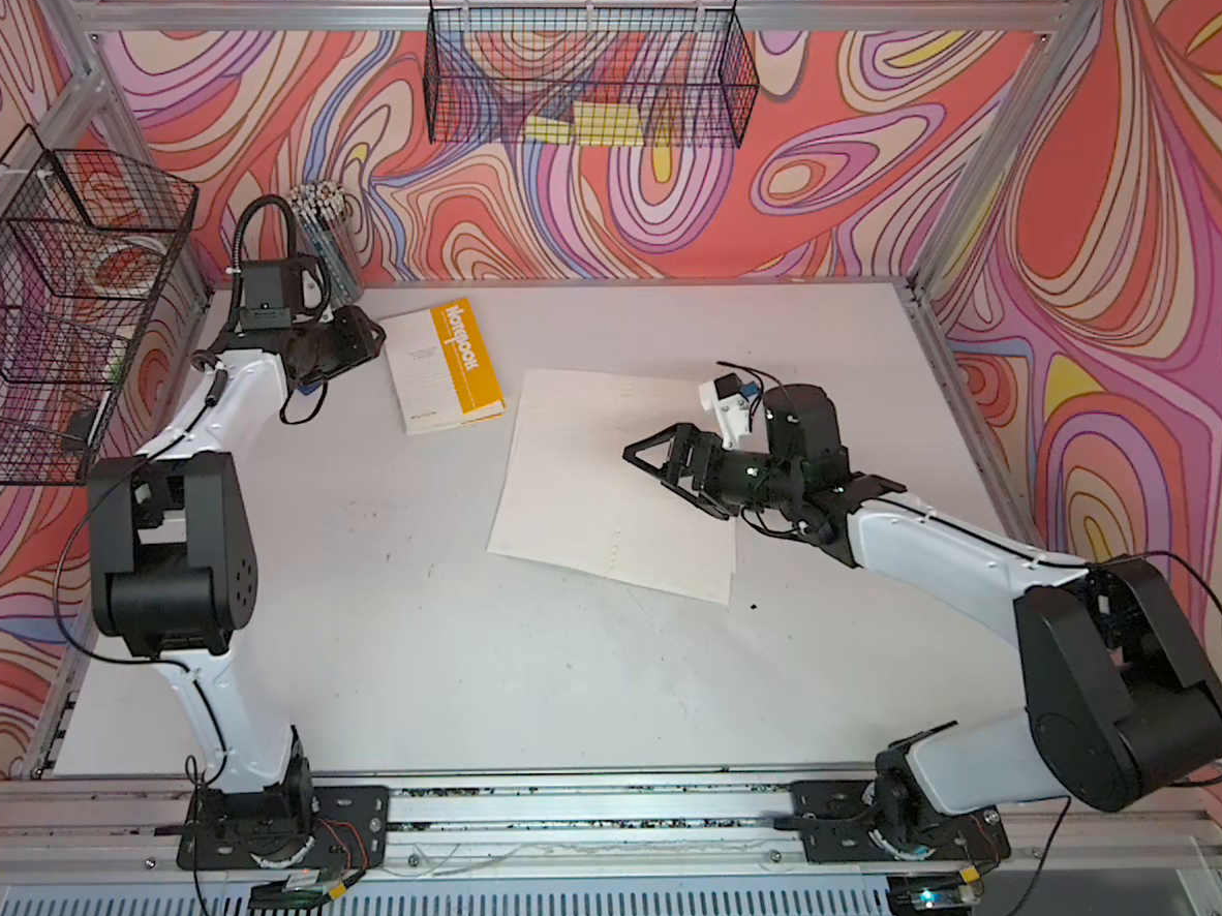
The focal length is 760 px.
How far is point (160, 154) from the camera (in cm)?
105.5
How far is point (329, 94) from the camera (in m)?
1.011
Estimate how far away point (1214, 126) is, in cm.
73.5
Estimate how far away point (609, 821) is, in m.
0.762
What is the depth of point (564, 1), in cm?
89.9
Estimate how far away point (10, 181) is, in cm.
79.4
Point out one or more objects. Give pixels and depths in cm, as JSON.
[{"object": "yellow sticky notes", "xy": [586, 124], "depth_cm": 83.7}]
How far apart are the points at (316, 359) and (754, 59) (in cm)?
67.8
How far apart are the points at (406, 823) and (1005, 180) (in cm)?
110.6
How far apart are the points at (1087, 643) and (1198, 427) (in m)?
0.462
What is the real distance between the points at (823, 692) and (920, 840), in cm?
16.5
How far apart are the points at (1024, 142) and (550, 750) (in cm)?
97.8
